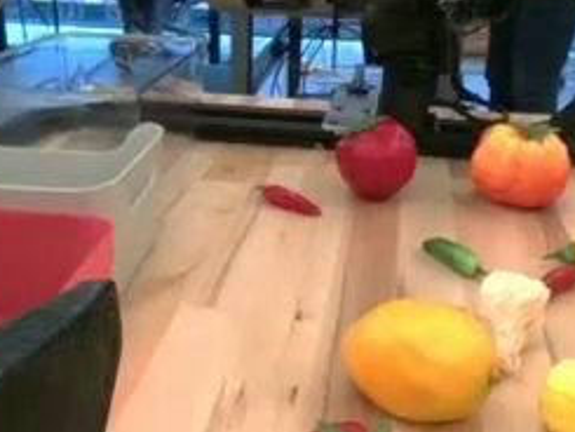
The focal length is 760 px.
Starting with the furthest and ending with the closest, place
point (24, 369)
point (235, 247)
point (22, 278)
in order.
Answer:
point (235, 247) → point (22, 278) → point (24, 369)

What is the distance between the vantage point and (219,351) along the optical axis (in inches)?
16.78

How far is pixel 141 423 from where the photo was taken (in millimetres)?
368

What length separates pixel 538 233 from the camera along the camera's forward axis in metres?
0.580

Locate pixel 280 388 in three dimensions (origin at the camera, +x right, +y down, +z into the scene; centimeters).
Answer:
(-0.3, 8.8, 39.5)

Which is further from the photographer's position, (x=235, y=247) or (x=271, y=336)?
(x=235, y=247)

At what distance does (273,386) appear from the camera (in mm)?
397

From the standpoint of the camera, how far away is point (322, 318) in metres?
0.460

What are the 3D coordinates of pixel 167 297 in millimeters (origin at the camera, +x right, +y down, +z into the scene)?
(-74, 50, 481)

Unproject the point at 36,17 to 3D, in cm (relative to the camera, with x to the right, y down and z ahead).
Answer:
(-140.5, -111.2, 425.6)

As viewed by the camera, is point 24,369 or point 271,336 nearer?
point 24,369

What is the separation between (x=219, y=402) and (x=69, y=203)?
138 mm

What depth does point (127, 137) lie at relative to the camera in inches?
21.39

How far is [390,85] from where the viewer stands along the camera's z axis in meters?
0.727

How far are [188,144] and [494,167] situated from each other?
0.995 feet

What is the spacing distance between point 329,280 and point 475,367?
0.544 ft

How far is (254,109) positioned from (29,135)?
0.303m

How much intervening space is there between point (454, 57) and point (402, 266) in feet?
0.862

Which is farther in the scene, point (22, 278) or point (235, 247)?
point (235, 247)

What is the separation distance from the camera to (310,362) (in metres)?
0.418

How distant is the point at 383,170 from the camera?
610 mm

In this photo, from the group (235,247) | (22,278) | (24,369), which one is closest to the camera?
(24,369)

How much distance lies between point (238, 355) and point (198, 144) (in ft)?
1.230
